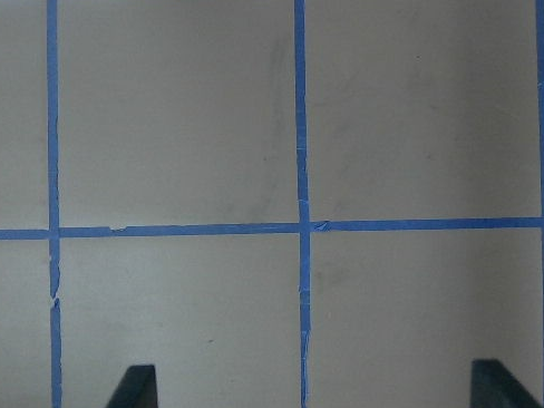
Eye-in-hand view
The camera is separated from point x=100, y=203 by 505 millimetres.
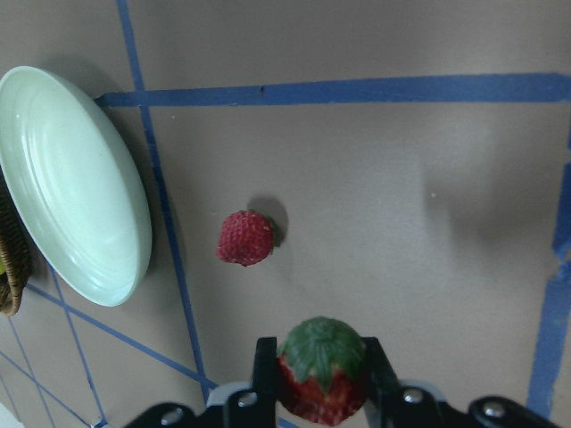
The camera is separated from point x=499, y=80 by 149 millimetres.
